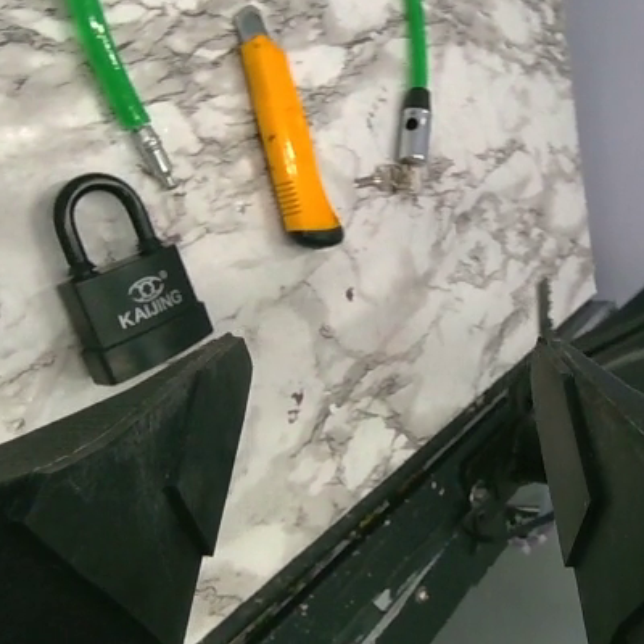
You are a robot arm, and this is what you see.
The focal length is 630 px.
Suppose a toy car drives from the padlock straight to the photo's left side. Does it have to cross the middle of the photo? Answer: no
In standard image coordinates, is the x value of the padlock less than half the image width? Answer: yes
